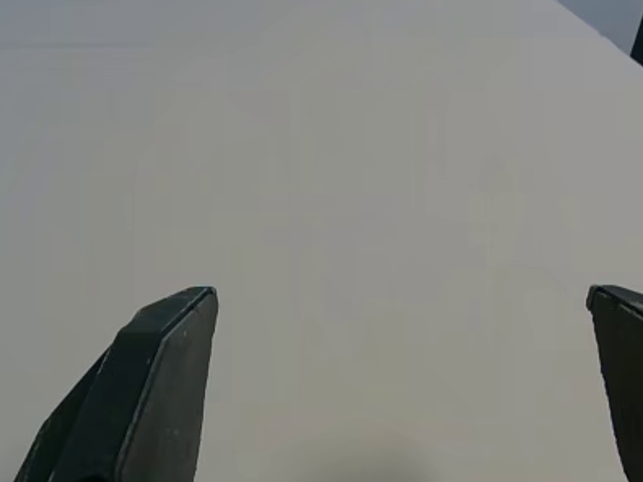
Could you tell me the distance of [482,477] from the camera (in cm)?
17.3

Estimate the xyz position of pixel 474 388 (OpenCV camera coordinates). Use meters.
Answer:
(0.048, 0.047, 0.200)

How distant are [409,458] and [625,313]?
0.093 m

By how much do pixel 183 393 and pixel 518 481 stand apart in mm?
111

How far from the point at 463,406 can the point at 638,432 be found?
0.096 m

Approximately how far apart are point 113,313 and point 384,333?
0.322ft

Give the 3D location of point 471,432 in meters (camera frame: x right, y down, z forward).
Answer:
(0.044, 0.057, 0.186)

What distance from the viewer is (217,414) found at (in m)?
0.194

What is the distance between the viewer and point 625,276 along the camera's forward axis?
24.4 centimetres

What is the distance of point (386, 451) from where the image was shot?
0.595ft

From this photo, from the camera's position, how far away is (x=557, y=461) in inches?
6.97

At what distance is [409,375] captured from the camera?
0.672 ft

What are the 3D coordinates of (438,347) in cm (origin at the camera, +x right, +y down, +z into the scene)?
(4.0, 3.6, 21.5)

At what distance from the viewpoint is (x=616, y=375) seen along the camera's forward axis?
0.110 m

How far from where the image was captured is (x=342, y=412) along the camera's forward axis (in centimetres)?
19.3

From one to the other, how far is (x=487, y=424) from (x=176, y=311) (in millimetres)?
118

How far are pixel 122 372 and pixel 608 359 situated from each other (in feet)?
0.273

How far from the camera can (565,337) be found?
0.714ft
